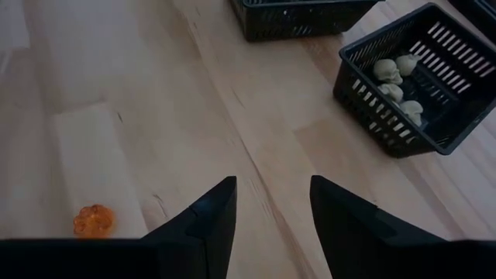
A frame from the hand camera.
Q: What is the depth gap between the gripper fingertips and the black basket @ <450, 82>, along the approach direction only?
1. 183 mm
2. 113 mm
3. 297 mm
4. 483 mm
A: 1. 183 mm
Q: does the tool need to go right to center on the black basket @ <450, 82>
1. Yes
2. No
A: 1. Yes
